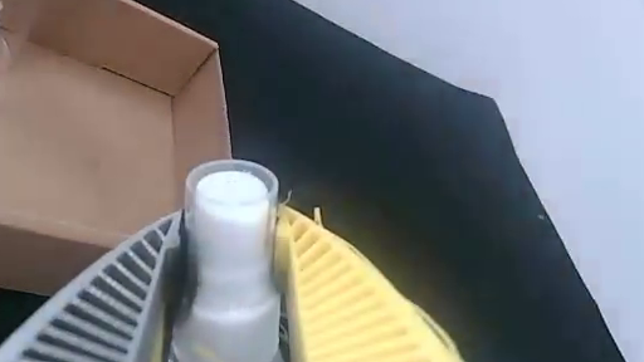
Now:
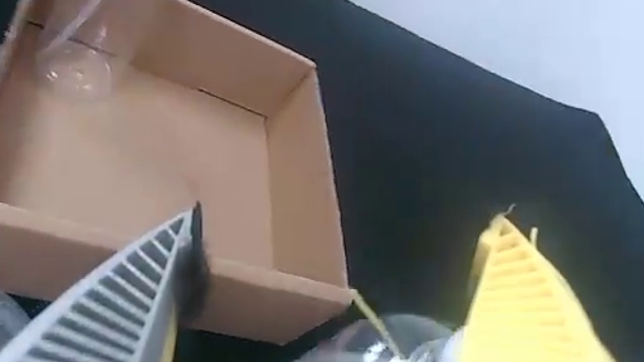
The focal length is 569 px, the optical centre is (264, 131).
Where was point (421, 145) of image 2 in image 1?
[324, 124]
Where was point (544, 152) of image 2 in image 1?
[438, 132]
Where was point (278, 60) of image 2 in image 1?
[181, 41]
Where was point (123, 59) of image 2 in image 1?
[21, 36]
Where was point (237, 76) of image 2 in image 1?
[141, 54]
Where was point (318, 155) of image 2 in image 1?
[218, 133]
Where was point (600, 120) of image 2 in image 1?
[495, 103]
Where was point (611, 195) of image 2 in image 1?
[497, 171]
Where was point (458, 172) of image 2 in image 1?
[357, 150]
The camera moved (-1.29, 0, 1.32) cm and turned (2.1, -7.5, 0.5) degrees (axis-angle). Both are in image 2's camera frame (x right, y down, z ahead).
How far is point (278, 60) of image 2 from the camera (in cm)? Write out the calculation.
Same point in image 1: (181, 41)
Lens distortion: small
Without the rotation = (181, 41) rotated by (-2.1, 7.5, -0.5) degrees = (256, 64)
Shift in x = 256 − 278 = -22 px
Pixels from centre = 256 − 264 = -8 px
Depth = (focal length × move right − pixels from centre × move ahead) ÷ shift = (569 × (-1.29) − (-8) × 1.32) ÷ (-22) = (-734.01 − (-10.56)) ÷ (-22) = -723.45 ÷ (-22) = 32.9 cm
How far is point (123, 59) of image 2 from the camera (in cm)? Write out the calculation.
Same point in image 1: (21, 36)
Lens distortion: small
Without the rotation = (21, 36) rotated by (-2.1, 7.5, -0.5) degrees = (105, 63)
Shift in x = 105 − 123 = -18 px
Pixels from centre = 105 − 264 = -159 px
Depth = (focal length × move right − pixels from centre × move ahead) ÷ shift = (569 × (-1.29) − (-159) × 1.32) ÷ (-18) = (-734.01 − (-209.88)) ÷ (-18) = -524.13 ÷ (-18) = 29.1 cm
